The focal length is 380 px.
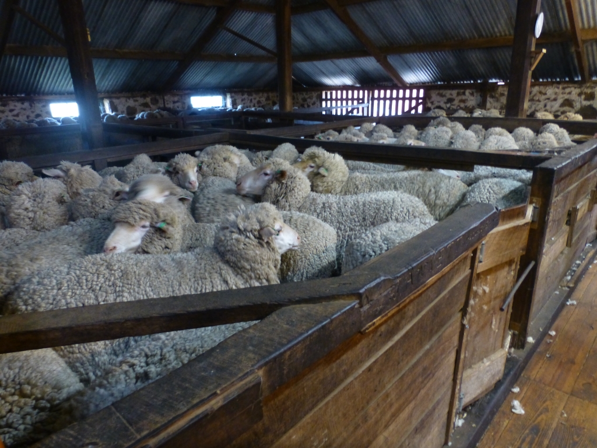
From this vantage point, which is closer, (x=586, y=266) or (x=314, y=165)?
(x=314, y=165)

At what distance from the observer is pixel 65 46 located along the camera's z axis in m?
4.96

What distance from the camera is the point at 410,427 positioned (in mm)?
1328

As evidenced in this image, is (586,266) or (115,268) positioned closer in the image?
(115,268)

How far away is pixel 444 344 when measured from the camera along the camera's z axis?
1.40 meters

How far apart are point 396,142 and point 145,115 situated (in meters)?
7.66

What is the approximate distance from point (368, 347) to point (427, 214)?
1470mm

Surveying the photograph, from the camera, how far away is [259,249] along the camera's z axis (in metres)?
1.80

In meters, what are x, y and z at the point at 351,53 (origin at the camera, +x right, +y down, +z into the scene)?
(1.63, -5.20, 11.52)

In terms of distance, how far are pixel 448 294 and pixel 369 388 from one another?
0.48 meters

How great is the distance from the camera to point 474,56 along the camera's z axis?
386 inches

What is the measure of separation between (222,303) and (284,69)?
26.3 ft

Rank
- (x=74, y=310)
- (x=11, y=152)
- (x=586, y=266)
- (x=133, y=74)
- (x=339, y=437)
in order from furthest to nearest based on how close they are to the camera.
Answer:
(x=133, y=74)
(x=11, y=152)
(x=586, y=266)
(x=339, y=437)
(x=74, y=310)

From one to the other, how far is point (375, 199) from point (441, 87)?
1076cm

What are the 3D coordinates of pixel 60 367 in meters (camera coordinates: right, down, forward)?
(-0.76, 0.46, 1.21)

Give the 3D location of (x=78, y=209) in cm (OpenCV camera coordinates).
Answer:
(-138, -9, 237)

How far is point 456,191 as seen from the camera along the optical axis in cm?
258

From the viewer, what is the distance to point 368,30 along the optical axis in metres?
10.4

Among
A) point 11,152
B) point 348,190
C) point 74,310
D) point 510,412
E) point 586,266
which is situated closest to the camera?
point 74,310

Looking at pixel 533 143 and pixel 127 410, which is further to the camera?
pixel 533 143

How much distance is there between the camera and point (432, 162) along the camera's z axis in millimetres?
2717

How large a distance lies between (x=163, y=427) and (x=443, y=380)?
130 centimetres

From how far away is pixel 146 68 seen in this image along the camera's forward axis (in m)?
11.7
